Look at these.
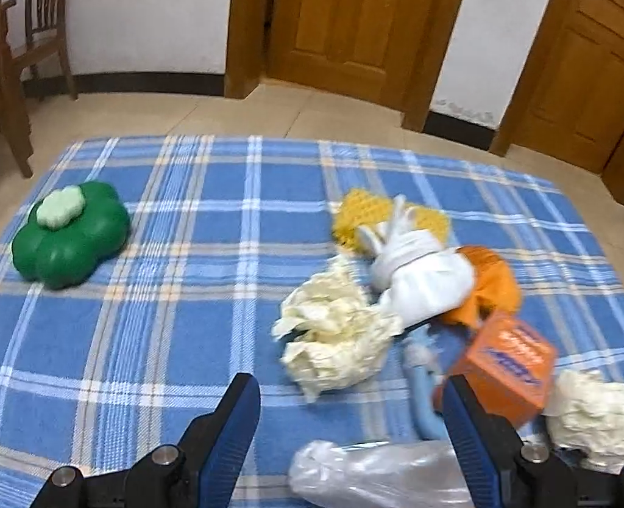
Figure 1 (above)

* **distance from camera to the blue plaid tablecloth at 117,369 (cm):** 17.8
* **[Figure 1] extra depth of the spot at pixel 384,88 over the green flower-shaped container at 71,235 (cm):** 157.2
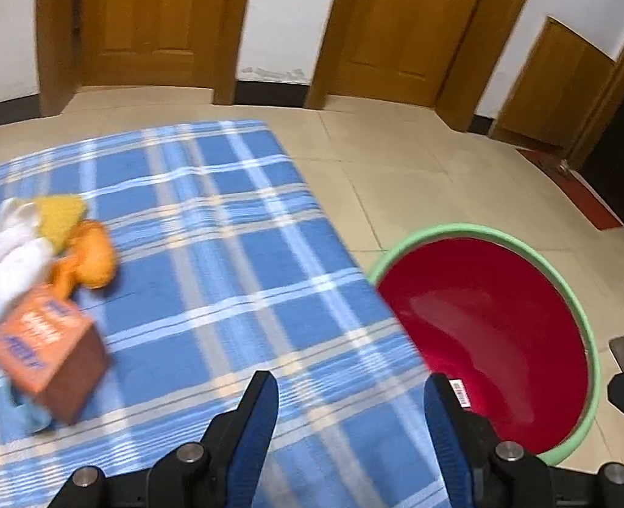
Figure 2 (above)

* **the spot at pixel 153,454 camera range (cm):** 15.6
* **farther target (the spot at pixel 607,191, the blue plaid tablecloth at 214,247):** spot at pixel 607,191
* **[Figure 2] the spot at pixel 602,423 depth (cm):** 79.9
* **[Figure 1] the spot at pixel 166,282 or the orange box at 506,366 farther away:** spot at pixel 166,282
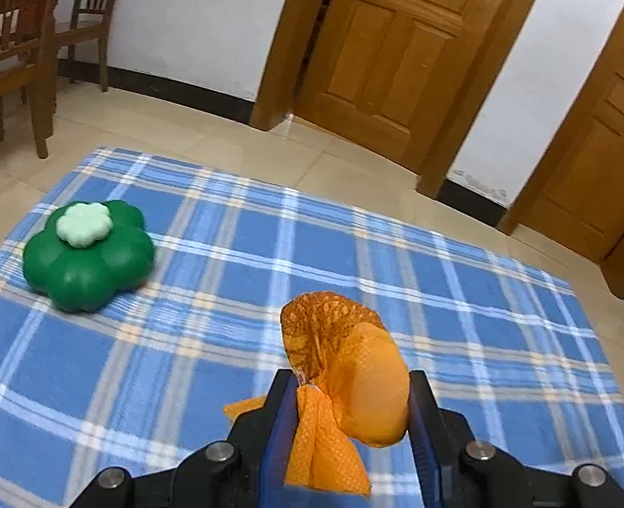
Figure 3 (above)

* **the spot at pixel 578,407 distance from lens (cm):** 23.3
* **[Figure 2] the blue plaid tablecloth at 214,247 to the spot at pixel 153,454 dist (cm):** 14.6
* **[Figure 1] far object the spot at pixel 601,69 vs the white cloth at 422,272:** spot at pixel 601,69
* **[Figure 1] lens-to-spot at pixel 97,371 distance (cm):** 17.5
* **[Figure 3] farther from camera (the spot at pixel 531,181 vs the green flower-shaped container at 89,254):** spot at pixel 531,181
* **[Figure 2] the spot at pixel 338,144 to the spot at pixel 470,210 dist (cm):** 61.4
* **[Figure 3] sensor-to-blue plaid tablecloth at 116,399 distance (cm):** 16.7
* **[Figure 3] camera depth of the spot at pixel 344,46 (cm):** 173.3
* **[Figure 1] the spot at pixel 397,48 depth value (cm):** 161.4
